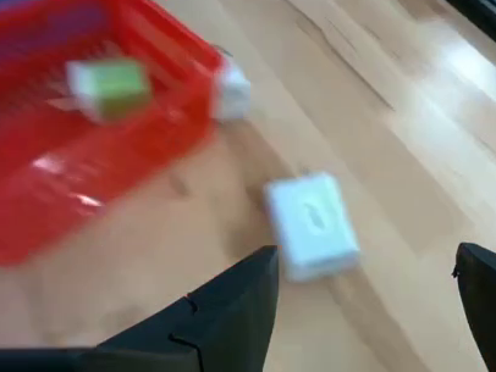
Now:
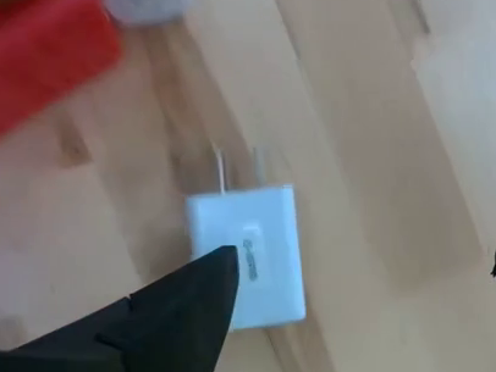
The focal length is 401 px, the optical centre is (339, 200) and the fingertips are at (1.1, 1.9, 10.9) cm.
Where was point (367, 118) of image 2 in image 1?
[368, 153]
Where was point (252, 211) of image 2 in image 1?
[310, 190]
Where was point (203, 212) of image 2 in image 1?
[278, 195]
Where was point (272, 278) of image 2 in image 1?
[331, 226]
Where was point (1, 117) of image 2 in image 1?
[132, 176]
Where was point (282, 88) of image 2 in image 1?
[312, 144]
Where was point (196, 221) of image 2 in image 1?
[273, 201]
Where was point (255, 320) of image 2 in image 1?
[325, 251]
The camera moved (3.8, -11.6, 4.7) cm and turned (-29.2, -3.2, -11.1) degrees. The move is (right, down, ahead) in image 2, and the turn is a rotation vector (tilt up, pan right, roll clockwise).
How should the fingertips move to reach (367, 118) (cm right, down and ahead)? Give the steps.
In image 1: (368, 153)
Lens distortion: small
With the camera's turn undone = (368, 153) rotated by (29.2, 3.2, 11.1) degrees = (434, -78)
Disparity in y = -78 - 118 = -196 px
Pixels from centre = -78 - 200 = -278 px
Depth = (focal length * move down - pixels from centre * move ahead) / disparity = (401 * (-11.6) - (-278) * 4.7) / (-196) = (-4651.6 - (-1306.6)) / (-196) = -3345 / (-196) = 17.1 cm
Right of the camera = (x - centre x) * depth / focal length = (367 - 339) * 17.1 / 401 = 1.2 cm
Down from the camera = (y - centre y) * depth / focal length = (118 - 200) * 17.1 / 401 = -3.5 cm
From the fingertips = (right, down, depth) - fingertips = (1.2, -3.5, 17.1) - (1.1, 1.9, 10.9) = (0.1, -5.4, 6.2) cm
Between the fingers? no
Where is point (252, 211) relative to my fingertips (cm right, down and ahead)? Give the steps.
In image 1: (310, 190)
Lens distortion: small
With the camera's turn undone = (310, 190) rotated by (29.2, 3.2, 11.1) degrees = (355, -40)
Disparity in y = -40 - 211 = -251 px
Pixels from centre = -40 - 200 = -240 px
Depth = (focal length * move down - pixels from centre * move ahead) / disparity = (401 * (-11.6) - (-240) * 4.7) / (-251) = (-4651.6 - (-1128)) / (-251) = -3523.6 / (-251) = 14.0 cm
Right of the camera = (x - centre x) * depth / focal length = (252 - 339) * 14.0 / 401 = -3.0 cm
Down from the camera = (y - centre y) * depth / focal length = (211 - 200) * 14.0 / 401 = 0.4 cm
From the fingertips = (right, down, depth) - fingertips = (-3.0, 0.4, 14.0) - (1.1, 1.9, 10.9) = (-4.1, -1.5, 3.1) cm
Between the fingers? no
